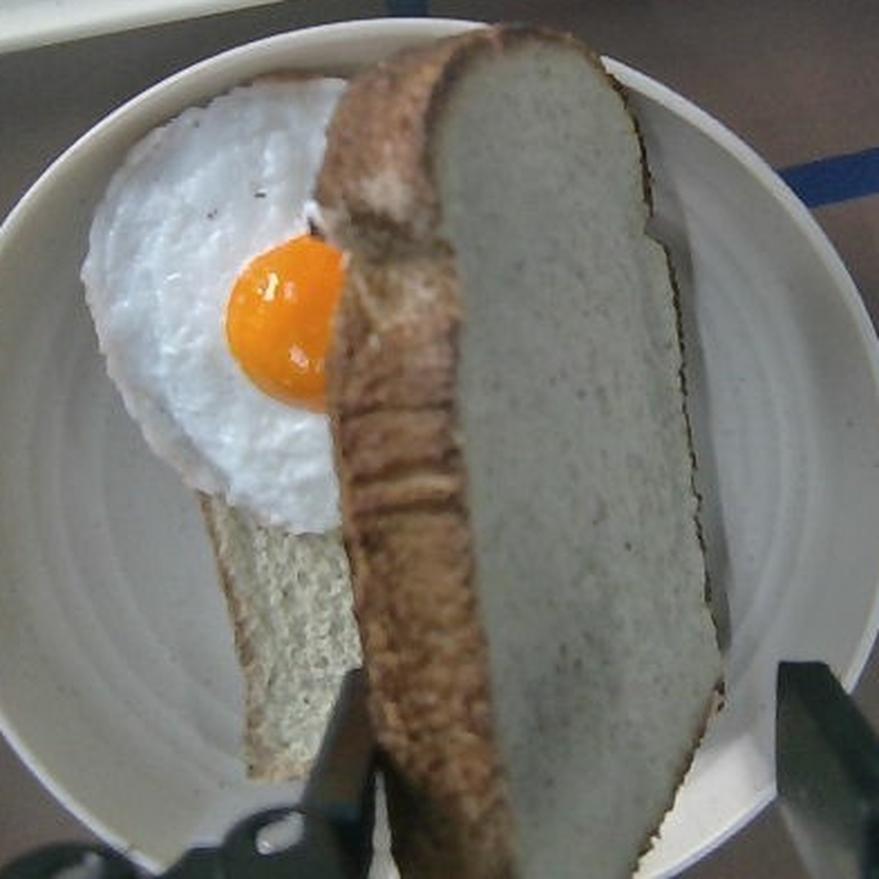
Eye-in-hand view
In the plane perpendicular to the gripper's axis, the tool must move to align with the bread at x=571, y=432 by 0.00 m left and 0.05 m up.
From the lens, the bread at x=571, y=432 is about 0.15 m away.
